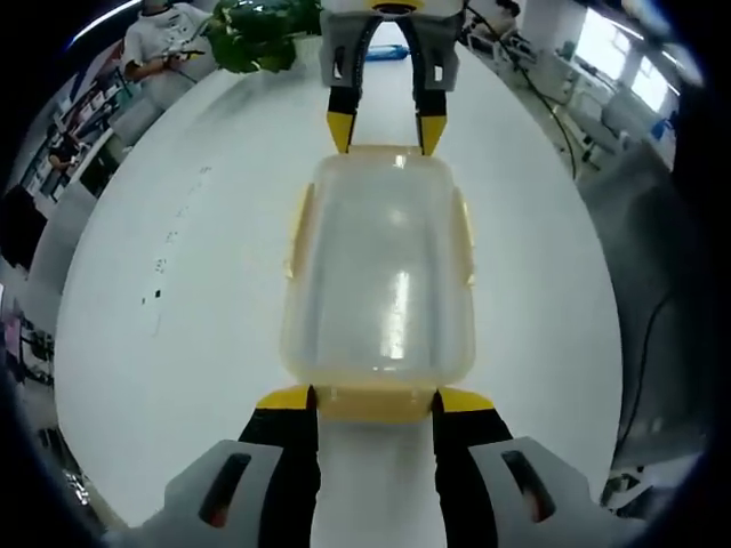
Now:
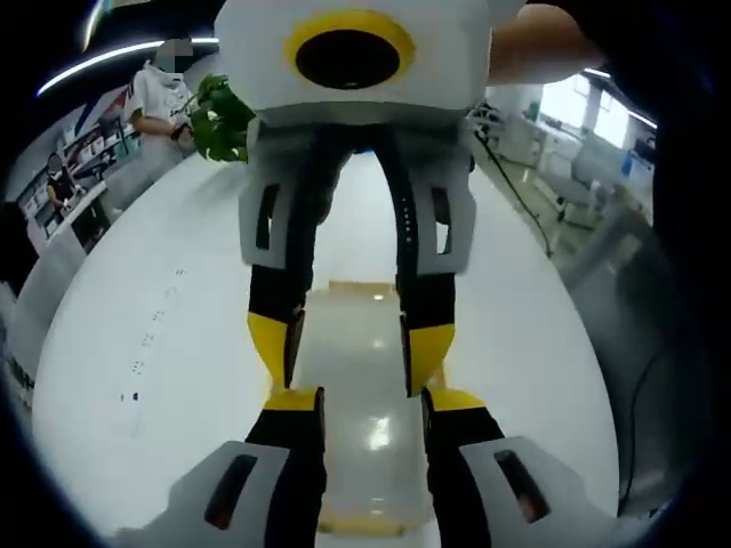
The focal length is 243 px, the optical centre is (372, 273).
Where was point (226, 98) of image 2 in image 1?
[244, 14]
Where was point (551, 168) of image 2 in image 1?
[581, 107]
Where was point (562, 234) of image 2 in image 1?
[586, 173]
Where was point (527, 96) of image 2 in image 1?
[562, 35]
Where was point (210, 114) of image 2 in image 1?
[229, 29]
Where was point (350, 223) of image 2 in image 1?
[377, 114]
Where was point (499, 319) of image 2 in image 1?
[522, 210]
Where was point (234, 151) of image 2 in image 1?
[254, 63]
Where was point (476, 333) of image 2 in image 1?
[500, 218]
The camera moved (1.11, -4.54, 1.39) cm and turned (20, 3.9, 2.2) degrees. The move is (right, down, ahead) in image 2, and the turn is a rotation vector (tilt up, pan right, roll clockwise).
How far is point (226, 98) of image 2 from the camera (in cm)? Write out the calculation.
Match in image 1: (244, 14)
Lens distortion: too large to triangulate
Depth ~ 32.6 cm
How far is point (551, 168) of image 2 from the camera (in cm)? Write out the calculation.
Match in image 1: (581, 107)
Lens distortion: too large to triangulate
Depth ~ 131.6 cm
